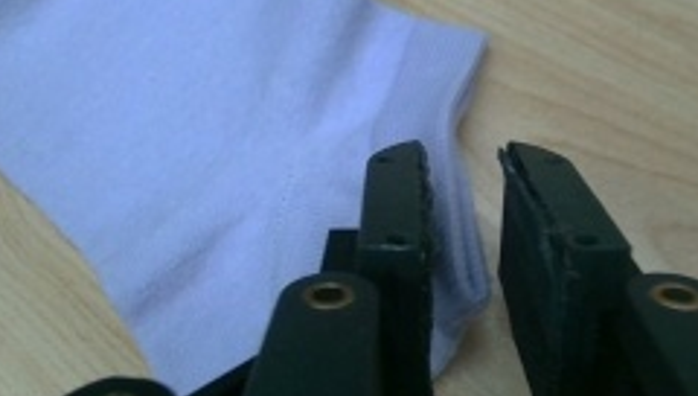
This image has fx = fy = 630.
Which one is closer to the lens, the surface at <484, 155> or the surface at <24, 246>, in this image?

The surface at <484, 155> is closest.

Work out how far the surface at <458, 173> is from the camera's viewpoint. Answer in mm.

I'd say 108 millimeters.

From where this photo was taken, how far away is the surface at <673, 184> (mm)?

118 millimeters or so.

I'm wondering how far the surface at <615, 164> is from the surface at <24, 246>. Answer in mm.

Roughly 124 millimeters in a straight line.

